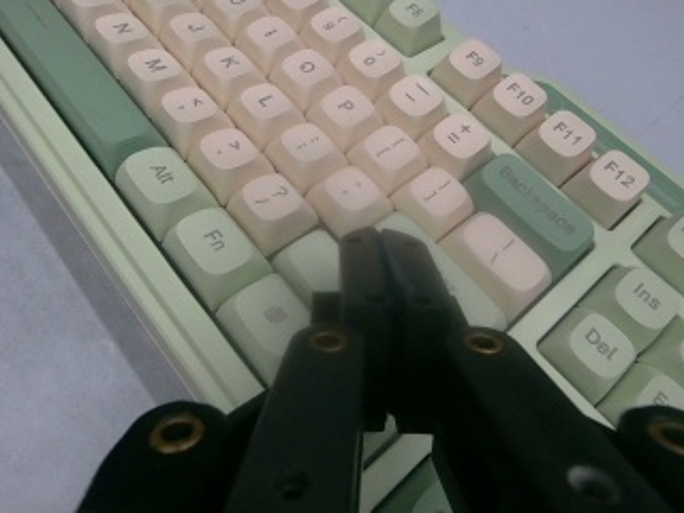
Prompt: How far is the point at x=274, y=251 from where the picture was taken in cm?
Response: I'd estimate 11.4 centimeters.

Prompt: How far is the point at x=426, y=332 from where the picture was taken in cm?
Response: I'd estimate 7.7 centimeters.

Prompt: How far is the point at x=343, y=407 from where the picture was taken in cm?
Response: I'd estimate 6.0 centimeters.

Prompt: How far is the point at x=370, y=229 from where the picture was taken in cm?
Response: I'd estimate 12.0 centimeters.

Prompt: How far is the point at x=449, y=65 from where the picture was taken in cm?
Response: I'd estimate 14.9 centimeters.

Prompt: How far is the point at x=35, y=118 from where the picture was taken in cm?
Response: I'd estimate 12.7 centimeters.

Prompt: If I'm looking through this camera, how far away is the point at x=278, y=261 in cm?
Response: Depth: 11.2 centimeters.

